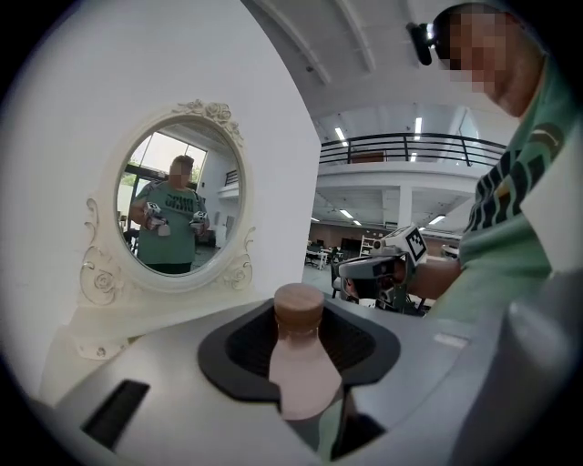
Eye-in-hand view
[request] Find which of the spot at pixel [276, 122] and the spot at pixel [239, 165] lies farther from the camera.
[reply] spot at pixel [276, 122]
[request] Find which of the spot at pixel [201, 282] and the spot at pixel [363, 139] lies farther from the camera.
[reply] spot at pixel [363, 139]
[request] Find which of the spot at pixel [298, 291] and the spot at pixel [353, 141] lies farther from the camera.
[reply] spot at pixel [353, 141]
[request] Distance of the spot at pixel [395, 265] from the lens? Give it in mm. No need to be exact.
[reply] 217
